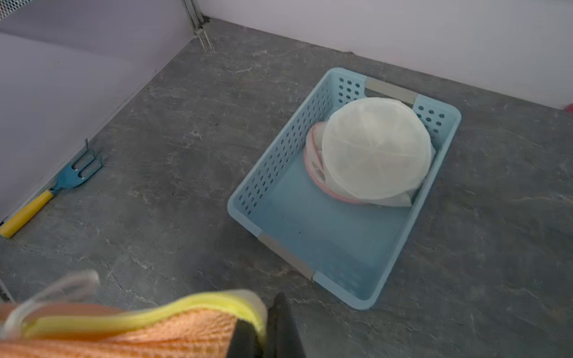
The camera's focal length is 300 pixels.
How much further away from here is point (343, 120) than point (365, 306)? 150 millimeters
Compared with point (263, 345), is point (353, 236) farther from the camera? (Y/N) Y
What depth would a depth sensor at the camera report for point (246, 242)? 473 millimeters
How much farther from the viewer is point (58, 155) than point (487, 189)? 164 millimeters
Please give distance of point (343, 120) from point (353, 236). 167 millimeters
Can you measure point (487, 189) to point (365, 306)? 271 millimeters
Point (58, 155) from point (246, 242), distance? 499 millimeters
